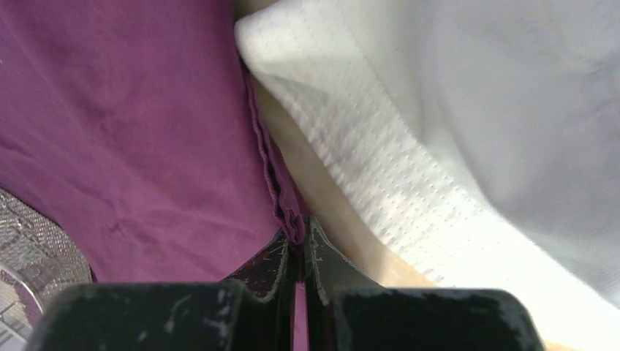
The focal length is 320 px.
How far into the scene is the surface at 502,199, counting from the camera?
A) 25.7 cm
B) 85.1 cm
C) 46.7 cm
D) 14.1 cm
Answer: D
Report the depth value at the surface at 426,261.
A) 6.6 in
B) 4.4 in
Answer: A
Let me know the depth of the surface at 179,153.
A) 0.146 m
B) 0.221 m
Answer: B
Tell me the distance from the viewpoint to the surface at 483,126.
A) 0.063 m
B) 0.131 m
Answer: B
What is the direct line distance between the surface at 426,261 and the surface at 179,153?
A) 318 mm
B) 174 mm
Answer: B
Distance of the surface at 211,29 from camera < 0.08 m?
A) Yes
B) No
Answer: B
